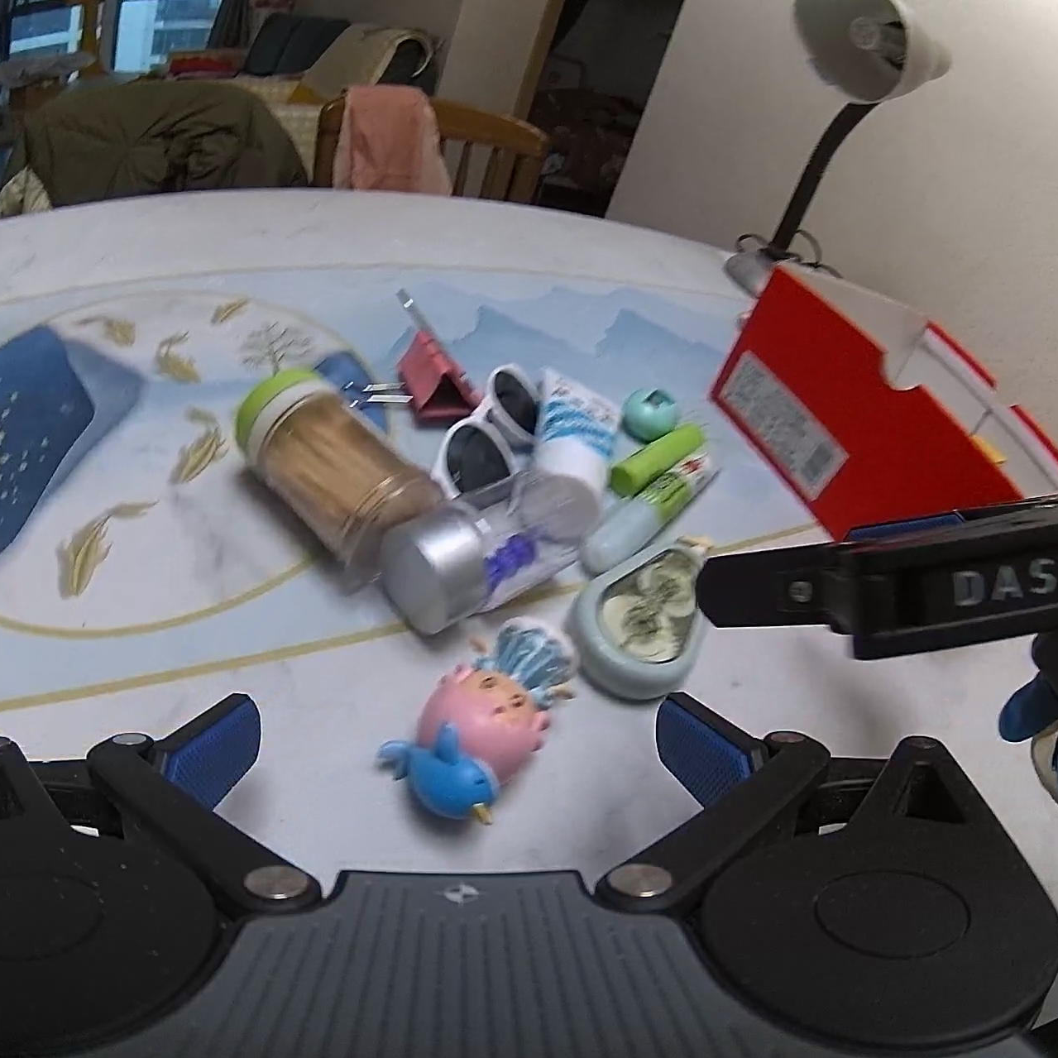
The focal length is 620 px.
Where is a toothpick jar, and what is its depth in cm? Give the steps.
Position in the image: (334, 464)
Edges: (289, 509), (369, 423)
Apparent span = √((369 - 289)² + (509 - 423)²) = 117 px
Real span ≈ 4.3 cm
Depth = focal length · real span / apparent span = 620 · 4.3 / 117 = 22.8 cm
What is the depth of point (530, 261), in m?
0.49
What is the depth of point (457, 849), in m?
0.17
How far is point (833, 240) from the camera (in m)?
0.75
